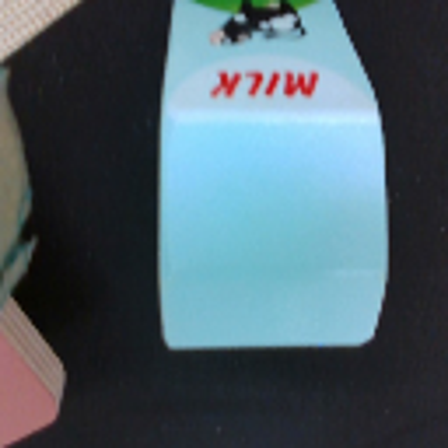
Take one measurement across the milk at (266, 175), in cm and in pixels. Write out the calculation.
True size ≈ 4.4 cm
Opposite edges: (159, 175), (383, 175)
Apparent size = 383 - 159 = 224 px
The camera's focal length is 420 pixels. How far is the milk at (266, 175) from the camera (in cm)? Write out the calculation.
Depth = focal length × true size / apparent size = 420 × 4.4 / 224 = 8.3 cm
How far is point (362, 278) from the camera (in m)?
0.087
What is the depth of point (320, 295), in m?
0.089
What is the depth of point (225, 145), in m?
0.084
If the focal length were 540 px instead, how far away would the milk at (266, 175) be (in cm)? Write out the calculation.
Depth = focal length × true size / apparent size = 540 × 4.4 / 224 = 10.6 cm
